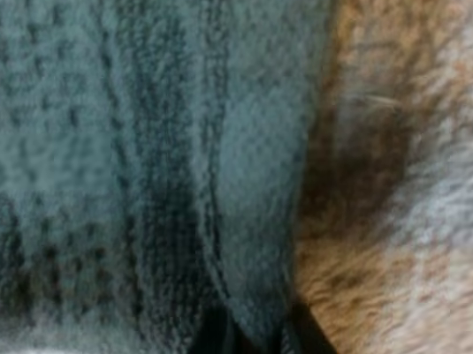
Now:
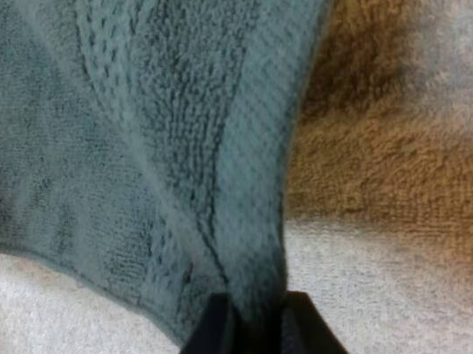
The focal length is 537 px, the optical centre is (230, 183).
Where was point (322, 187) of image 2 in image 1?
hidden
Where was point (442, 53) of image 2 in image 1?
[438, 160]
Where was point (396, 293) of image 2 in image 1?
out of view
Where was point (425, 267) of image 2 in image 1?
out of view
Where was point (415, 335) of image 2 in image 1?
out of view
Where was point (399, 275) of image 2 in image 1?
out of view
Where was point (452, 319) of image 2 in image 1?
out of view
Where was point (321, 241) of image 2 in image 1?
out of view
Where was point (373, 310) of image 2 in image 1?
out of view
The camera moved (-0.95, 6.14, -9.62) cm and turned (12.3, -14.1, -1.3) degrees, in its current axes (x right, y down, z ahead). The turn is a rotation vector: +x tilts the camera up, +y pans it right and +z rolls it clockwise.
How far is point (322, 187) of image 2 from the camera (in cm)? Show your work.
Match in image 1: hidden, so can't triangulate
Depth by eye: about 21.2 cm
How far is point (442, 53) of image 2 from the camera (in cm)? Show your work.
Match in image 1: (438, 160)
Lens distortion: small
Corrected for the turn = (438, 160) rotated by (-12.3, 14.1, 1.3) degrees = (615, 289)
Parallax in y = 289 - 53 = 236 px
Pixels from centre = 289 - 183 = 106 px
Depth = (focal length * move down - pixels from centre * move ahead) / parallax = (537 * 6.14 - 106 * (-9.62)) / 236 = (3297.18 - (-1019.72)) / 236 = 4316.9 / 236 = 18.3 cm
